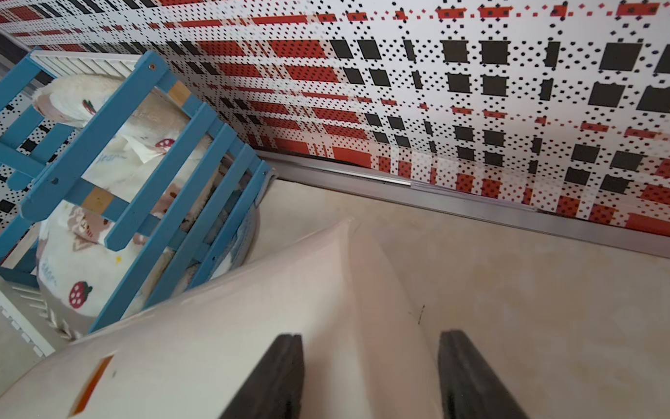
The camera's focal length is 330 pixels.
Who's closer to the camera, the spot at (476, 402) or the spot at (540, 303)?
Should be the spot at (476, 402).
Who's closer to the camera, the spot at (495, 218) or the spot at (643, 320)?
Should be the spot at (643, 320).
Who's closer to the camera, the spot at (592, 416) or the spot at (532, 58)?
Should be the spot at (532, 58).
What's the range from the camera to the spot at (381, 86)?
The spot at (381, 86) sits about 32.4 cm away.
